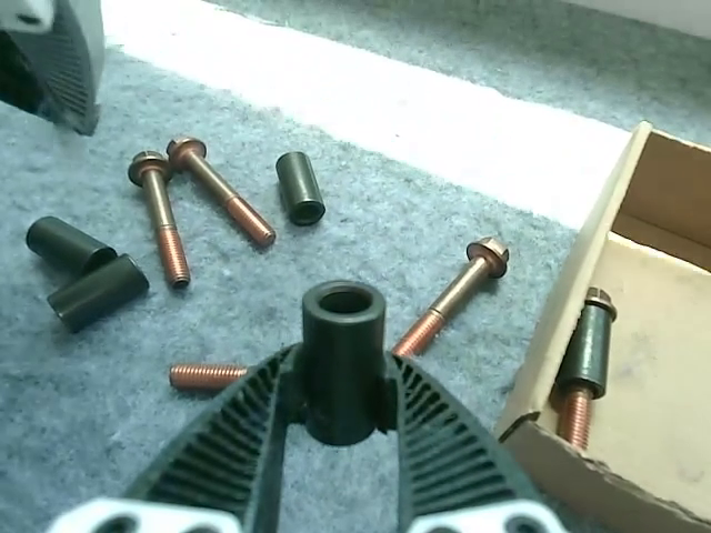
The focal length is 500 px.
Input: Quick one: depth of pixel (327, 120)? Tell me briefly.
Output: The distance from the camera to pixel (327, 120) is 28.9cm.
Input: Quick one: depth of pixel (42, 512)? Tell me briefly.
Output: The distance from the camera to pixel (42, 512) is 16.5cm.
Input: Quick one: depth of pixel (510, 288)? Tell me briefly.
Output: The distance from the camera to pixel (510, 288) is 22.8cm.
